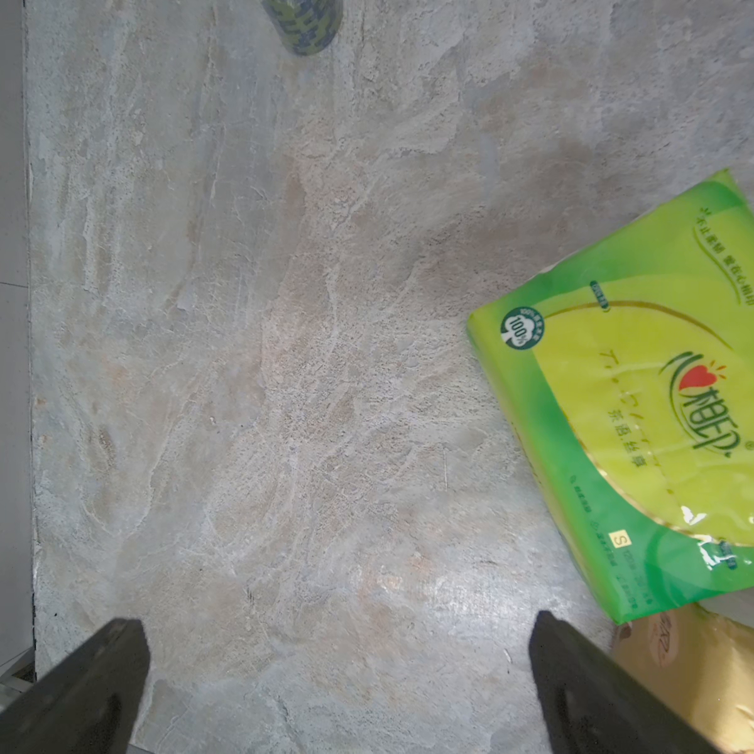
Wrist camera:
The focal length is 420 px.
TCP to the green pack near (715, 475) along tool axis (cm) ... 6
sideways alignment to the green pack (cm; use signs: + is left) ... -13
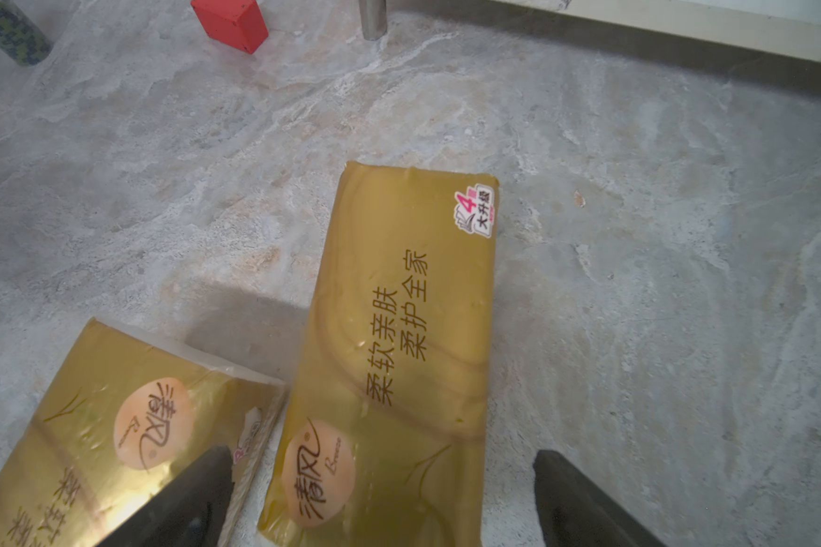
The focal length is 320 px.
TCP to the gold tissue pack near (380, 460) along tool axis (cm) ... 1
sideways alignment to the red block (cm; count left as positive) ... 14
